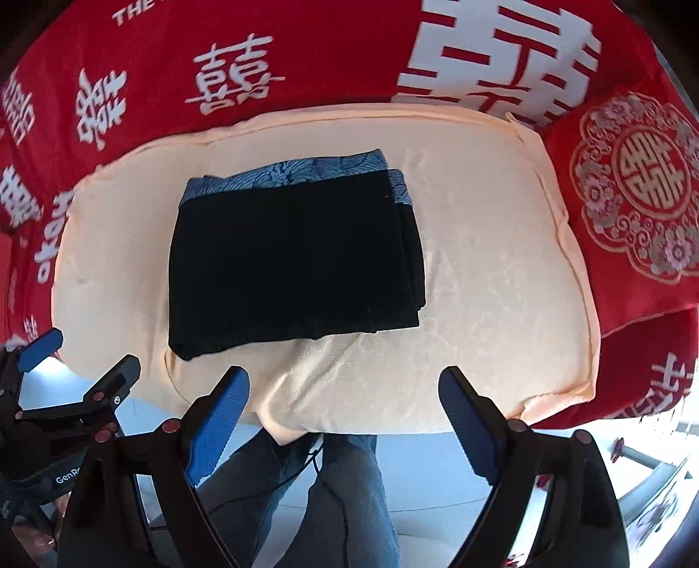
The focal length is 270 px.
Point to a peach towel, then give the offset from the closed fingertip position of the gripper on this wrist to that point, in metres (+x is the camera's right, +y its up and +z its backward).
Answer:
[489, 279], offset (0.178, 0.059, -0.173)

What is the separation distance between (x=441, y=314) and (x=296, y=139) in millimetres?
327

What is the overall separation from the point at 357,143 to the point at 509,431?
0.392 meters

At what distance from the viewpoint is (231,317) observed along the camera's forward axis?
0.237m

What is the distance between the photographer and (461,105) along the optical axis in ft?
1.111

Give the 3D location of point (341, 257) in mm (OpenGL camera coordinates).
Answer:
(-4, 37, -244)

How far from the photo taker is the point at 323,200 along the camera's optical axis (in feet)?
0.833

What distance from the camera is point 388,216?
24.7cm

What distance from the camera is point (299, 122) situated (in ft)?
1.194

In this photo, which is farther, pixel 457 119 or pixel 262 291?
pixel 457 119

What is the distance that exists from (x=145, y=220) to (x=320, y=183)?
34.5 centimetres

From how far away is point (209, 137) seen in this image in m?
0.384

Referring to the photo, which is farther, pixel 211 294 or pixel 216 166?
pixel 216 166

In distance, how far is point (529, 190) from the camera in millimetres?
326

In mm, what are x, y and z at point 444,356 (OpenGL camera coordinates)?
(115, -69, -293)

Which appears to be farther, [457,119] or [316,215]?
[457,119]

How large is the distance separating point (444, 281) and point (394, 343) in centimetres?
9.4

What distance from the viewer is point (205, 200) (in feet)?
0.856

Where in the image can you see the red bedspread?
(331, 52)
